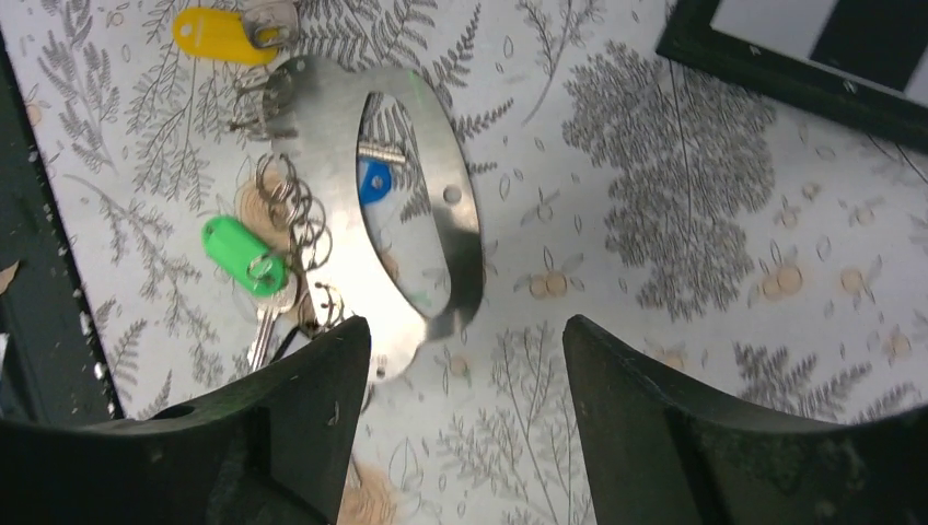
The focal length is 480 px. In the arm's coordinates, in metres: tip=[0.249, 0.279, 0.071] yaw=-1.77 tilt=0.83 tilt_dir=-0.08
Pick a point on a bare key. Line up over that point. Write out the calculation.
Bare key: at (275, 305)
Going straight down, the gripper lands at: (486, 300)
Offset right in the image ≈ -0.102 m
Offset up in the image ≈ -0.003 m
Image right, in the arm's axes = (cos(yaw), sin(yaw)) = (cos(-1.77), sin(-1.77)) = (-0.198, -0.980)
Image up, in the arm's axes = (-sin(yaw), cos(yaw)) = (0.980, -0.198)
Move = offset right · image right + offset up · image up = -0.102 · (-0.198, -0.980) + (-0.003) · (0.980, -0.198) = (0.017, 0.101) m
New position = tip + move = (0.249, 0.279) + (0.017, 0.101) = (0.266, 0.380) m
Length of the move = √(0.017² + 0.101²) = 0.102 m
Lined up before the move (within 0.02 m)? 0.102 ≥ 0.02, so no
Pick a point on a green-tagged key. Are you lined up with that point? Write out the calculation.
Green-tagged key: at (236, 251)
Going straight down, the gripper lands at: (486, 300)
Offset right in the image ≈ -0.117 m
Offset up in the image ≈ 0.023 m
Image right, in the arm's axes = (cos(yaw), sin(yaw)) = (cos(-1.77), sin(-1.77)) = (-0.198, -0.980)
Image up, in the arm's axes = (-sin(yaw), cos(yaw)) = (0.980, -0.198)
Move = offset right · image right + offset up · image up = -0.117 · (-0.198, -0.980) + 0.023 · (0.980, -0.198) = (0.046, 0.110) m
New position = tip + move = (0.249, 0.279) + (0.046, 0.110) = (0.295, 0.389) m
Length of the move = √(0.046² + 0.110²) = 0.119 m
Lined up (within 0.02 m)? 0.119 ≥ 0.02, so no
